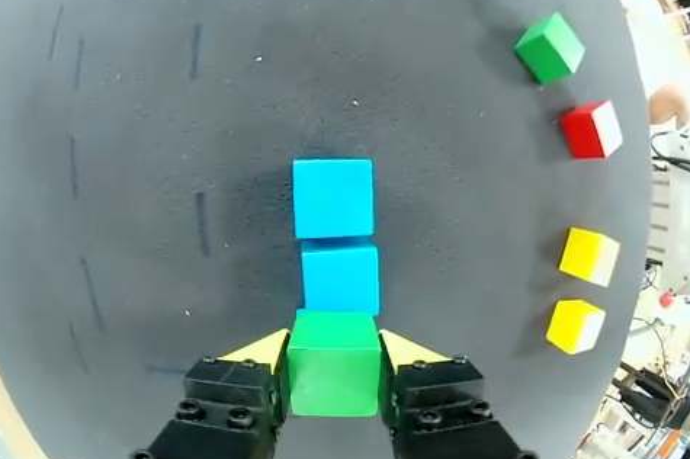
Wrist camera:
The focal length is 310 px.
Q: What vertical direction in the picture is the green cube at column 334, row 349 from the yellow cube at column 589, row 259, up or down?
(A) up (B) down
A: B
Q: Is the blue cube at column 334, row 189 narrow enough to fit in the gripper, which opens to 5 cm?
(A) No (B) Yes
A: B
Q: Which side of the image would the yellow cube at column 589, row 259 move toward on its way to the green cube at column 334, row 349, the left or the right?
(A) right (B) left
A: B
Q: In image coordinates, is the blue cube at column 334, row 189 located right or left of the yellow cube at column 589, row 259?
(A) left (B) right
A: A
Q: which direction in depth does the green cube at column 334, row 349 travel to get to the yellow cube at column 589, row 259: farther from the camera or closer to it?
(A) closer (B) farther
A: B
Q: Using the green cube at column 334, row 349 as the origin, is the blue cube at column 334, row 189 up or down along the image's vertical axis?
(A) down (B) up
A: B
